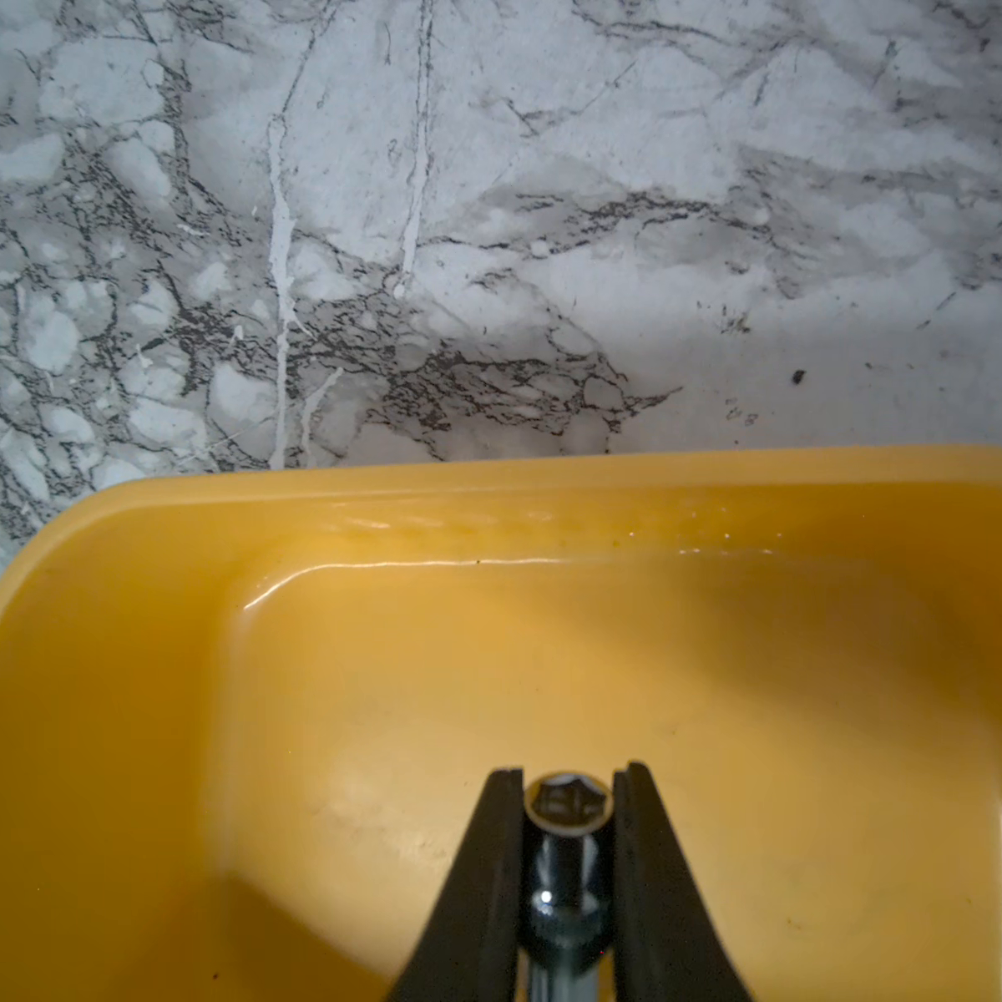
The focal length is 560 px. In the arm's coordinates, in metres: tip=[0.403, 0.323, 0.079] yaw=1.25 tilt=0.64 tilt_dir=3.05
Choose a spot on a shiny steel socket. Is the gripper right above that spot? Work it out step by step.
Shiny steel socket: at (569, 803)
Spot straight below the gripper: (571, 808)
Gap right in the image ≈ 0.003 m
Gap up in the image ≈ 0.007 m
Image right, in the arm's axes = (cos(yaw), sin(yaw)) = (cos(1.25), sin(1.25)) = (0.315, 0.949)
Image up, in the arm's axes = (-sin(yaw), cos(yaw)) = (-0.949, 0.315)
Move = gap right · image right + gap up · image up = 0.003 · (0.315, 0.949) + 0.007 · (-0.949, 0.315) = (-0.006, 0.005) m
Target = tip + move = (0.403, 0.323) + (-0.006, 0.005) = (0.397, 0.328) m
Distance to move = √((-0.006)² + 0.005²) = 0.008 m
Lined up (within 0.02 m)? 0.008 < 0.02, so yes
